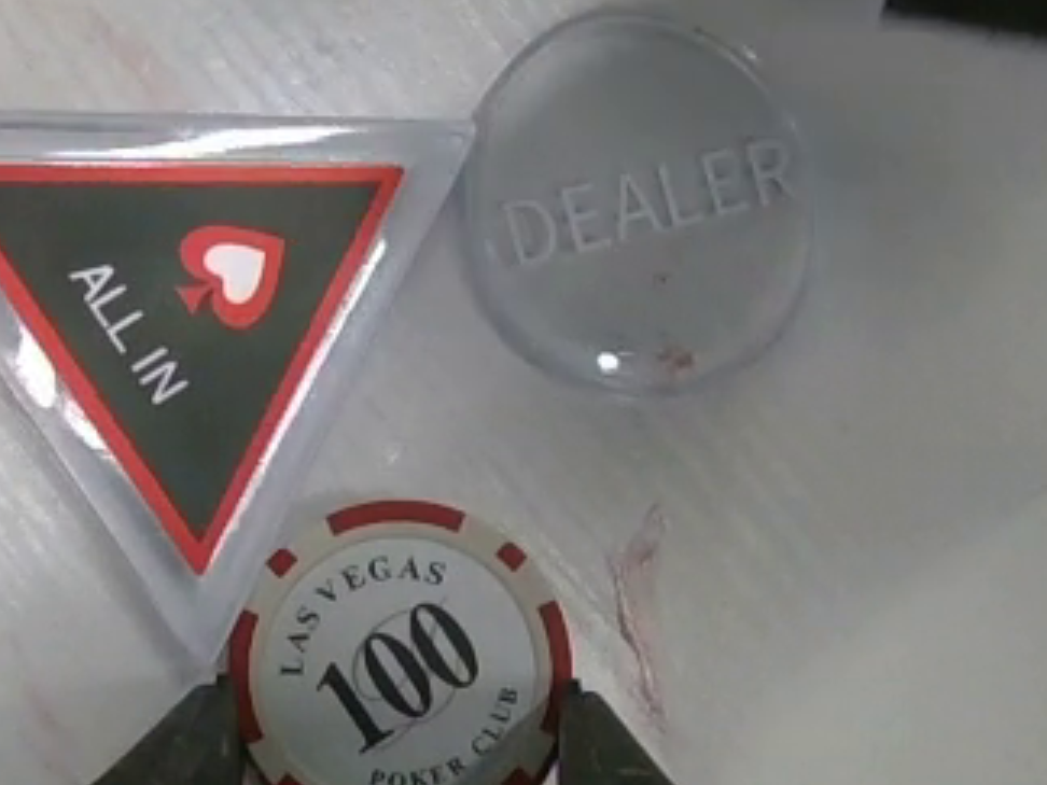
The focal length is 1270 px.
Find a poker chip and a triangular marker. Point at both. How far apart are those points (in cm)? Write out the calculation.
Poker chip: at (399, 644), depth ~ 14.7 cm
Triangular marker: at (176, 282), depth ~ 14.4 cm
Gap in the image plane ~ 4.8 cm
Depth gap = 14.7 - 14.4 = 0.3 cm
Total distance = sqrt(gap in the image plane**2 + depth gap**2) = sqrt(4.8**2 + 0.3**2) = 4.8 cm
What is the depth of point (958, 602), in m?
0.179
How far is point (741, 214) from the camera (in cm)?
16.6
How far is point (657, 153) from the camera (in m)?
0.163
